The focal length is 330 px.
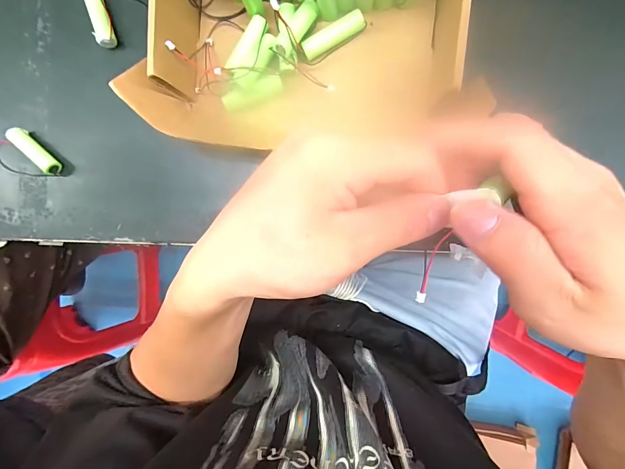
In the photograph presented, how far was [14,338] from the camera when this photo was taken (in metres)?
0.59

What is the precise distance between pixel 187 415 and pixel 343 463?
11.3 centimetres

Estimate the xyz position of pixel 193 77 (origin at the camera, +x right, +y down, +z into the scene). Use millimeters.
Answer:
(-96, -126, 265)

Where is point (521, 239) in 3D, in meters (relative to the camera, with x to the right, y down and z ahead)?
(0.079, 0.002, 0.123)

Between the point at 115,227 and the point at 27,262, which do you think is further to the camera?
the point at 27,262

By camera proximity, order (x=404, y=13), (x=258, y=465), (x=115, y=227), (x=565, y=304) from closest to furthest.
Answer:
(x=565, y=304), (x=258, y=465), (x=404, y=13), (x=115, y=227)

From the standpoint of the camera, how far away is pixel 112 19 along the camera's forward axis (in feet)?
0.93

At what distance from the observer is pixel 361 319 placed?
15.07 inches

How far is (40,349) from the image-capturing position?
70.8 centimetres

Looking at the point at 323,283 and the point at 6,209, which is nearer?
the point at 323,283

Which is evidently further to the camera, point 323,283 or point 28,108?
point 28,108

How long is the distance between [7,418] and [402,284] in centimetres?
44.4

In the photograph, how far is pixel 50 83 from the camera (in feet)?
0.98

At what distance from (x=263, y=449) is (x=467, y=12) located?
30.5 cm

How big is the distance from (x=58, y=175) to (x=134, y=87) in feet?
0.41

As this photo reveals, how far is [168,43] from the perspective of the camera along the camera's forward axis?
0.24 meters

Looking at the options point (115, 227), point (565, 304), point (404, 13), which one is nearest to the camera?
point (565, 304)

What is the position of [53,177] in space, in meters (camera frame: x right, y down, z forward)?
(-0.234, -0.051, 0.298)

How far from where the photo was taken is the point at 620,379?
0.577ft

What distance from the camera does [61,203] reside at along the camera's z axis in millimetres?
301

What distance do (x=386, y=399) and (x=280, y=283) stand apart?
0.19 meters

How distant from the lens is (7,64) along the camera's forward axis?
0.30 meters

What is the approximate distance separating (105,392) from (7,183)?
219 millimetres
